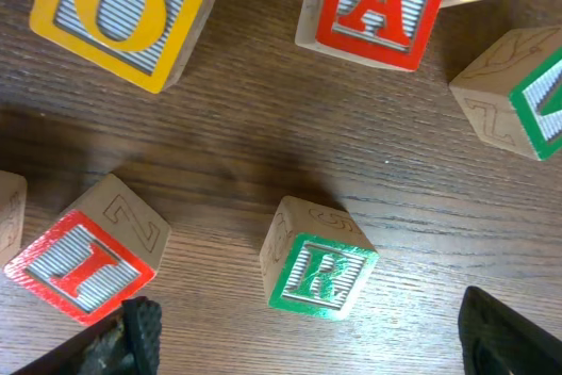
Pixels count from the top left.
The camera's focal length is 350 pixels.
1. how much distance between gripper fingers and the green-bordered cube at <535, 91>
Report lengths in centimetres. Tell me briefly.
Around 9.6 centimetres to the green-bordered cube at <535, 91>.
2. How far away from the fingertips is the red-faced cube at <91, 261> in centimetres? Answer in a sentence.
That's about 6.0 centimetres.
